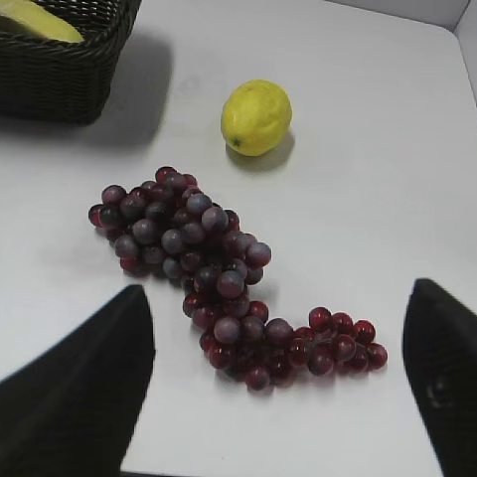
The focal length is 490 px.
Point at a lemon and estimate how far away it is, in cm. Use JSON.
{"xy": [257, 118], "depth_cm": 39.8}
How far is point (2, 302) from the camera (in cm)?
32.4
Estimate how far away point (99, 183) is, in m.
0.391
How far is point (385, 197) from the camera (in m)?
0.426
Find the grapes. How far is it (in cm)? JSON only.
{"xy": [216, 273], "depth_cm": 31.1}
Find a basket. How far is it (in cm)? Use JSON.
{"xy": [41, 70], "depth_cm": 36.2}
